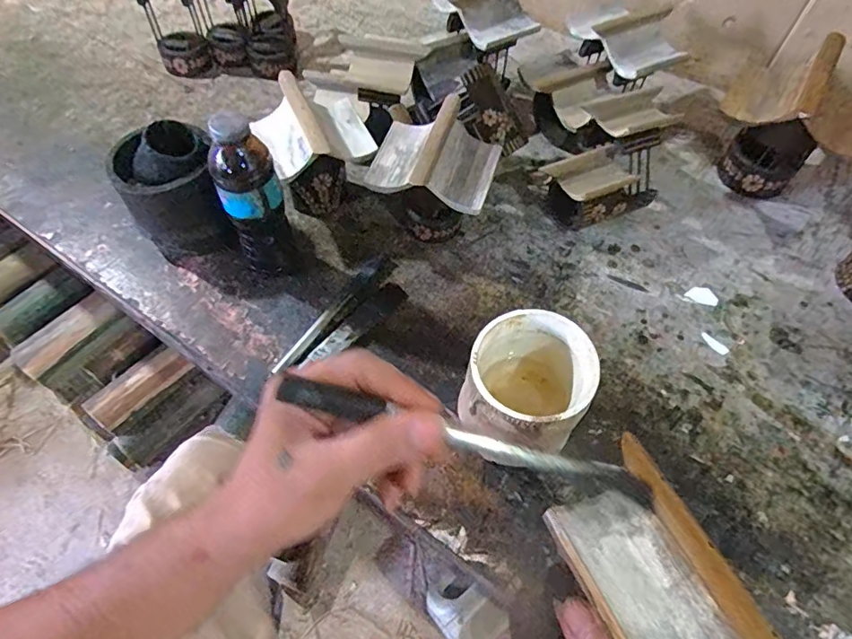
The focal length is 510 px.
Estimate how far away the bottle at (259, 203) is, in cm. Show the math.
Endpoints: (220, 112), (281, 274)
Physical span ≈ 17.1 cm
Span in the image = √((281 - 220)² + (274 - 112)²) = 173 px
Depth = focal length × physical span / span in the image = 510 × 17.1 / 173 = 50.4 cm
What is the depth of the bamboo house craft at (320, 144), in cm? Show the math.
Endpoints: (278, 83), (376, 149)
Physical span ≈ 13.5 cm
Span in the image = √((376 - 278)² + (149 - 83)²) = 118 px
Depth = focal length × physical span / span in the image = 510 × 13.5 / 118 = 58.3 cm
